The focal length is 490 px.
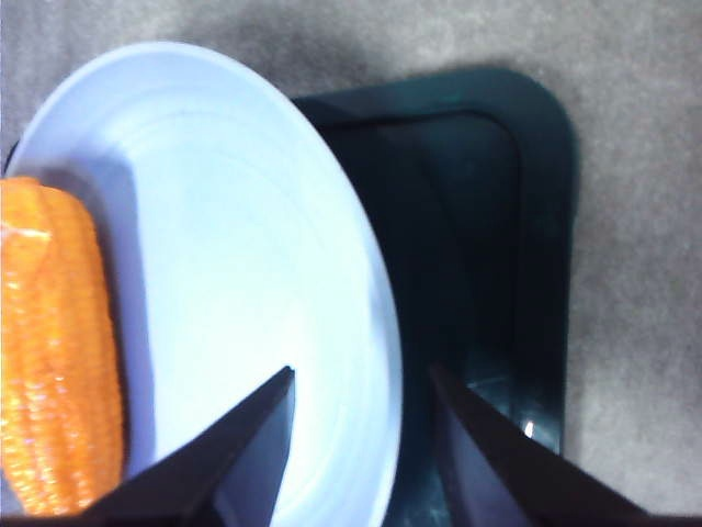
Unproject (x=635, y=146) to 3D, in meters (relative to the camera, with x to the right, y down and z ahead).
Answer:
(0.066, -0.028, 0.119)

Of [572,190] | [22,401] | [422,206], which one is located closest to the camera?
[572,190]

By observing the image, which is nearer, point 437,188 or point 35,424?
point 437,188

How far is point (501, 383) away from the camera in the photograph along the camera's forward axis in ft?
0.44

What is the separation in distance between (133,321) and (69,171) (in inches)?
2.54

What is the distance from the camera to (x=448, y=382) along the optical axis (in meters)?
0.11

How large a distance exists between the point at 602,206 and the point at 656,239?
0.01 m

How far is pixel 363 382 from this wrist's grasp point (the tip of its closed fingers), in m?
0.02

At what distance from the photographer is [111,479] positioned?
18.9cm

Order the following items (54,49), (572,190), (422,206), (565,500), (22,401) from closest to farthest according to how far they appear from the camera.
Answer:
(565,500), (572,190), (422,206), (22,401), (54,49)

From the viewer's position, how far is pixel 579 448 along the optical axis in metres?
0.13

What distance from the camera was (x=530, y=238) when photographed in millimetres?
127

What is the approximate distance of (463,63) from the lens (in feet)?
0.46

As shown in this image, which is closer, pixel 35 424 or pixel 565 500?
pixel 565 500

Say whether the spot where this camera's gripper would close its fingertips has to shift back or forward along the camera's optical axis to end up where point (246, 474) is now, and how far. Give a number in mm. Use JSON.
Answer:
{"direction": "back", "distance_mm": 39}

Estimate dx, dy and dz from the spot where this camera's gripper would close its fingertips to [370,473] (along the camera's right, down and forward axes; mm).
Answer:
(2, 26, 8)

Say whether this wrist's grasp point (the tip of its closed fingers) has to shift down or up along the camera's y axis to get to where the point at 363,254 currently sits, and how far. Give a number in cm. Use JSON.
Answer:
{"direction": "up", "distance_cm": 3.2}

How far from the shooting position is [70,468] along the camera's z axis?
0.585 feet

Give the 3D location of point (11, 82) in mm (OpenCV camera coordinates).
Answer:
(-186, -95, 263)

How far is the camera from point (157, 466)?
3.04 inches

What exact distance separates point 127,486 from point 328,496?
9.3cm

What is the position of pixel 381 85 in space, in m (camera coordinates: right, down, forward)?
(0.006, -0.052, 0.145)

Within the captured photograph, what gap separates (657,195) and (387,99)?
7.5cm

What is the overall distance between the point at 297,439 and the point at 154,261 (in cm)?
9.0

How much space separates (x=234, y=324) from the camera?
176 millimetres

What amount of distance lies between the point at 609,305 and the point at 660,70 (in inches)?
2.24

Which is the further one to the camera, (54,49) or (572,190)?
(54,49)
